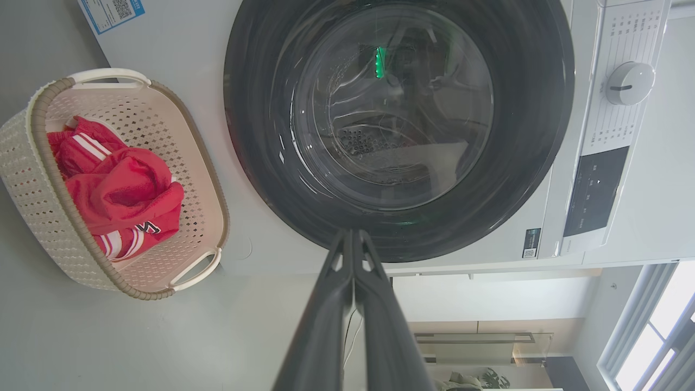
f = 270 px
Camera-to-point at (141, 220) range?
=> 26.6 cm
